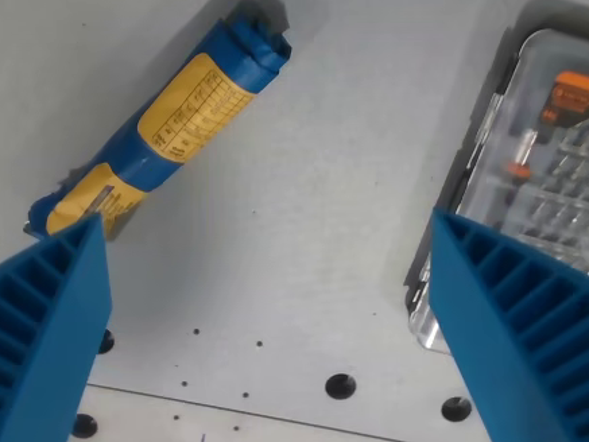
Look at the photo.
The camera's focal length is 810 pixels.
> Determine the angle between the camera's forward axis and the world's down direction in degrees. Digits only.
26
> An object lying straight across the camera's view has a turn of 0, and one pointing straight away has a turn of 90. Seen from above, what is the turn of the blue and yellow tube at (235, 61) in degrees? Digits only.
43
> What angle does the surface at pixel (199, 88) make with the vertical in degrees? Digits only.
55
